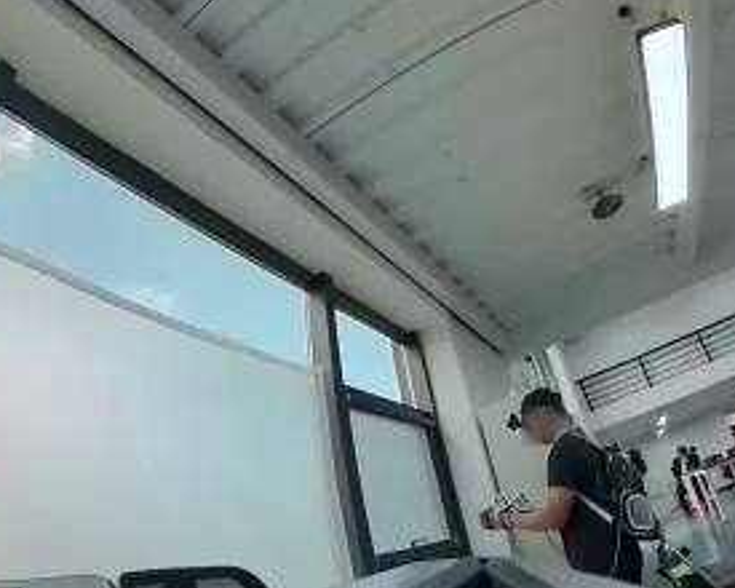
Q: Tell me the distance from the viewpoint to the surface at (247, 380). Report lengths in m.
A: Looking through the camera, the surface at (247, 380) is about 1.6 metres away.
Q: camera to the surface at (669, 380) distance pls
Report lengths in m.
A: The depth of the surface at (669, 380) is 3.1 metres.
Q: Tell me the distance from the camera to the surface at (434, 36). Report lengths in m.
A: The surface at (434, 36) has a depth from the camera of 1.6 metres.
